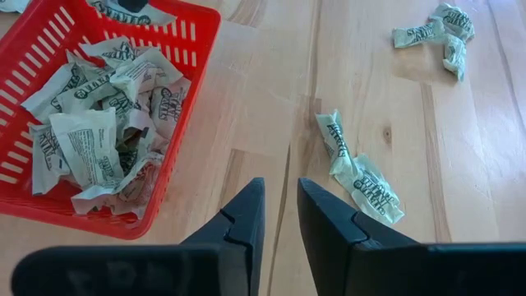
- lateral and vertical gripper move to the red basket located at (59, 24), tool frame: left: 149 mm / up: 70 mm
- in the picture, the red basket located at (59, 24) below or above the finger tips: above
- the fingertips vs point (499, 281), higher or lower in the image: higher
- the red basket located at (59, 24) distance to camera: 181 mm
